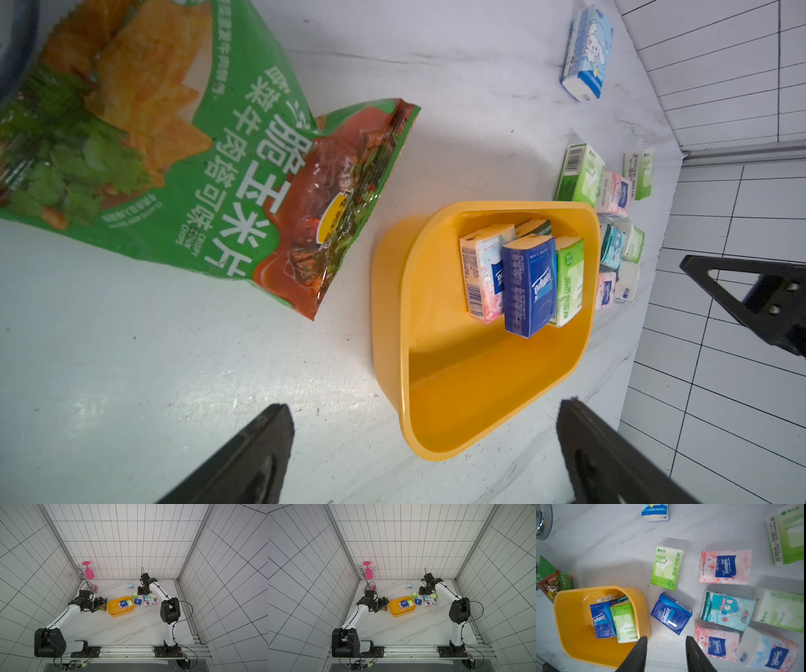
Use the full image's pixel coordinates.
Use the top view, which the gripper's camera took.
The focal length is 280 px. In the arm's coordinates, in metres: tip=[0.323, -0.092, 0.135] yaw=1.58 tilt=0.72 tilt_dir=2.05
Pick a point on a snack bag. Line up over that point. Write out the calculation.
Snack bag: pixel (196, 152)
Spot straight below the gripper: (316, 319)
Gap right in the picture: about -0.050 m
Gap up in the picture: about 0.083 m
Picture right, in the arm's axes = (cos(yaw), sin(yaw)) = (cos(1.58), sin(1.58)) = (-0.009, 1.000)
Picture up, in the arm's axes = (-sin(yaw), cos(yaw)) = (-1.000, -0.009)
Move = gap right * picture right + gap up * picture up = -0.050 * (-0.009, 1.000) + 0.083 * (-1.000, -0.009) = (-0.083, -0.051) m
Goal = tip + move = (0.323, -0.092) + (-0.083, -0.051) = (0.240, -0.143) m
Distance to move = sqrt((-0.083)^2 + (-0.051)^2) = 0.097 m
Lined up to begin with (within 0.02 m)? 0.097 >= 0.02, so no
